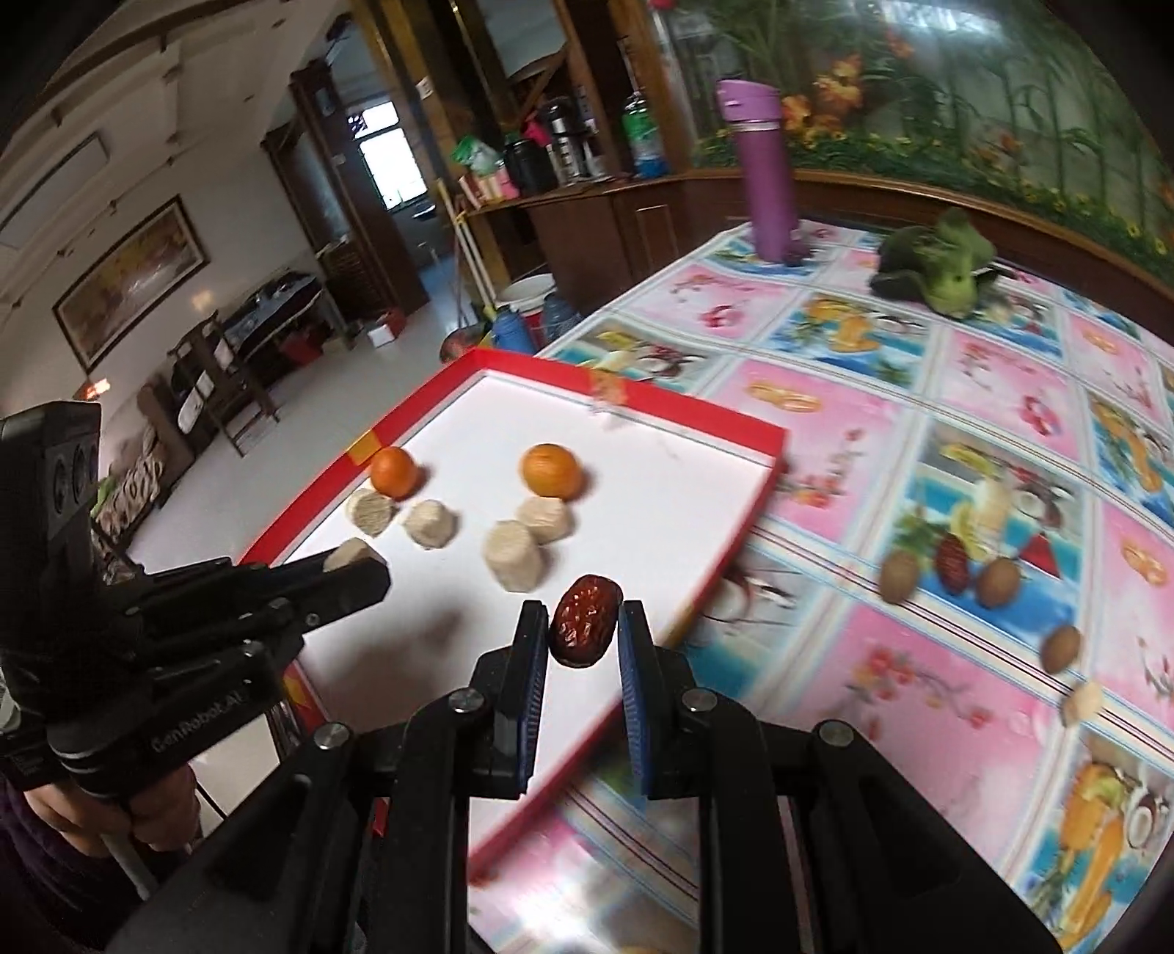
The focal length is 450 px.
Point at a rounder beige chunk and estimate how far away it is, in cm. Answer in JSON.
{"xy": [511, 555], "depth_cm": 19.6}
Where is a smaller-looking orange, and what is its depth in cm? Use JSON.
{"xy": [393, 468], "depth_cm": 26.5}
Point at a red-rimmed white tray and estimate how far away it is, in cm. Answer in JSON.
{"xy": [682, 472], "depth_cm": 24.2}
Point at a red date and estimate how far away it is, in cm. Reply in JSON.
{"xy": [588, 607], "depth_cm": 11.6}
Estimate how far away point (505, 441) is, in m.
0.295
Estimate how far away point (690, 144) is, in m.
1.068
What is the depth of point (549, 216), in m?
1.407
